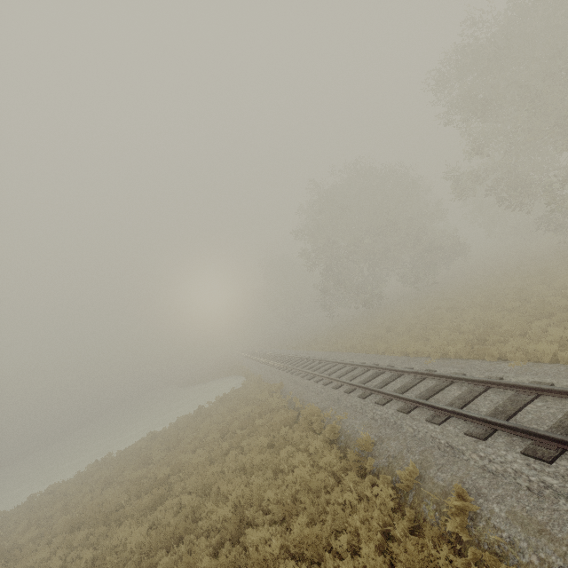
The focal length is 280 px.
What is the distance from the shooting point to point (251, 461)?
33.2ft

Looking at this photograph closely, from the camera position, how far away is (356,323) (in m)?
31.4

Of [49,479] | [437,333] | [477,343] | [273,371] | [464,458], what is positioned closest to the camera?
[464,458]

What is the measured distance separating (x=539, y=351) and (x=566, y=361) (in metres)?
1.52

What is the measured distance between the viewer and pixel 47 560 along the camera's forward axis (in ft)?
33.3

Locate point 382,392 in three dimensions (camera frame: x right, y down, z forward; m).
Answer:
(3.50, 3.85, 10.05)

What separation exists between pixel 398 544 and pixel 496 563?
1.84 metres

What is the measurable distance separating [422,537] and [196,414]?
19.1 m

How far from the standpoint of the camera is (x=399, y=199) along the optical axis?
33.1 meters

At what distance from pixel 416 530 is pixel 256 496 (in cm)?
442

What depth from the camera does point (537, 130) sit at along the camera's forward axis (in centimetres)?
1978

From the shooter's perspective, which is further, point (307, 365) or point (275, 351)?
point (275, 351)

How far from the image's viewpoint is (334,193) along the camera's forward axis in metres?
33.1

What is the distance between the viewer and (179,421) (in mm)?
22875

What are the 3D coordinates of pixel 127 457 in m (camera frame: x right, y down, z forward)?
(-10.19, 11.28, 18.47)

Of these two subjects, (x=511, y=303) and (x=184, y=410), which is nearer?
(x=511, y=303)

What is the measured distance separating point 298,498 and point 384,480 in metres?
2.48

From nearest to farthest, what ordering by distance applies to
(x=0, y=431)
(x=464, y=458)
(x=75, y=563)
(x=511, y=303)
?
(x=464, y=458), (x=75, y=563), (x=511, y=303), (x=0, y=431)

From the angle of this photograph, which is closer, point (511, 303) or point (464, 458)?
point (464, 458)

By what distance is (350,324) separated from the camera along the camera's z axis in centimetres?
3428

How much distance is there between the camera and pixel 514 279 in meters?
18.6
